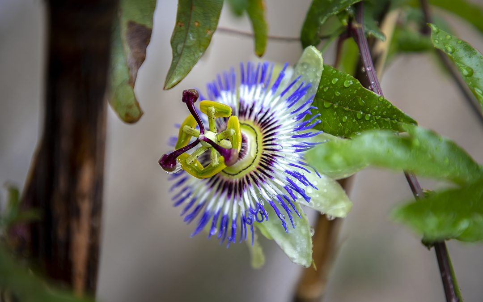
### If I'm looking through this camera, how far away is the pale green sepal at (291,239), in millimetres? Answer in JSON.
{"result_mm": 192}

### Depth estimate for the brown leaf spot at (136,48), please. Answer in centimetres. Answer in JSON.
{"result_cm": 17.9}

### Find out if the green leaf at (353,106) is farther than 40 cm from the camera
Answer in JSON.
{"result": false}

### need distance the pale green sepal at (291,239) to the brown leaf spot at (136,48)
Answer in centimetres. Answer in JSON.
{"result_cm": 7.6}

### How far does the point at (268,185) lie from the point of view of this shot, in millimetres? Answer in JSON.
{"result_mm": 200}

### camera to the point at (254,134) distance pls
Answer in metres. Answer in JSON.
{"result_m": 0.218}

